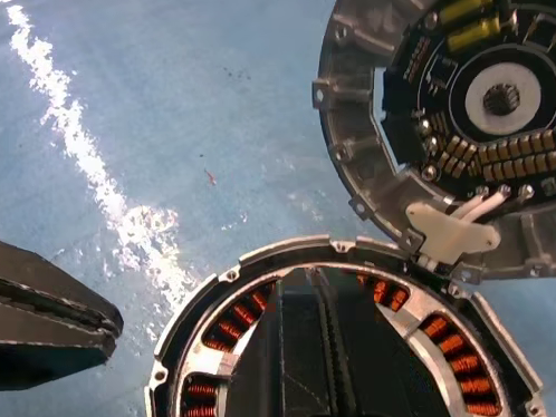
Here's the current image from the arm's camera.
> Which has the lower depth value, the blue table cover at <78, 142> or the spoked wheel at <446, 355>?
The spoked wheel
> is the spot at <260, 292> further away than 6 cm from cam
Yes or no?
Yes
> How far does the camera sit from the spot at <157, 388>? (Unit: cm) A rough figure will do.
10 cm
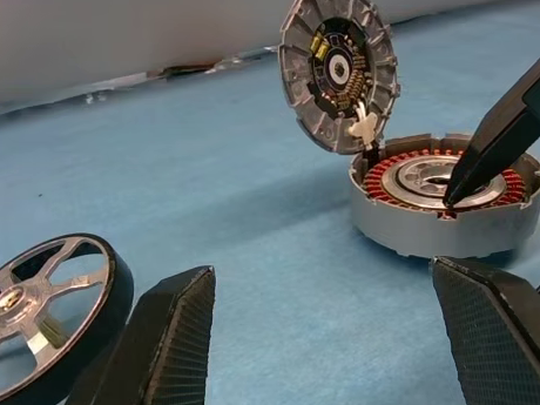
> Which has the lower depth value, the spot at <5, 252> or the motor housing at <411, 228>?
The motor housing at <411, 228>
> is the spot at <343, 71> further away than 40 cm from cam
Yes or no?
No
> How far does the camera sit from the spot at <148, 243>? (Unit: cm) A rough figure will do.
25 cm
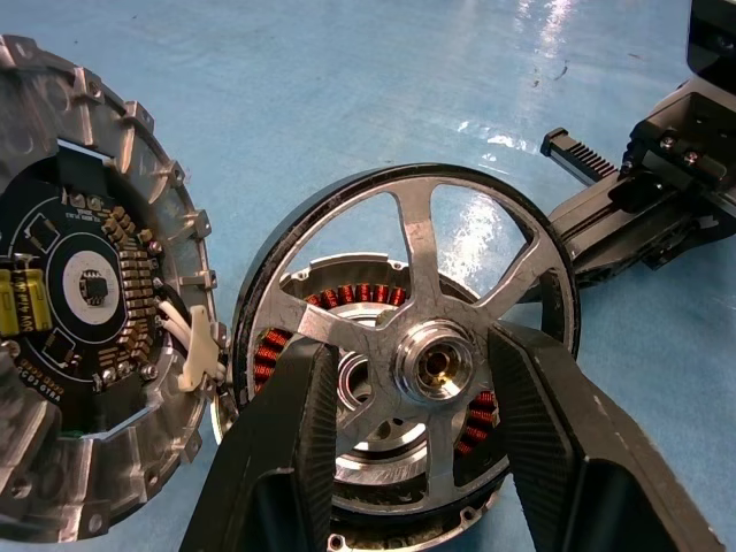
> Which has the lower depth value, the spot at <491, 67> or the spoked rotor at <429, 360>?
The spoked rotor at <429, 360>
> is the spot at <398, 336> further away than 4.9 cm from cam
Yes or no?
Yes
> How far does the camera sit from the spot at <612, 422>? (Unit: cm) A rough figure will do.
6 cm
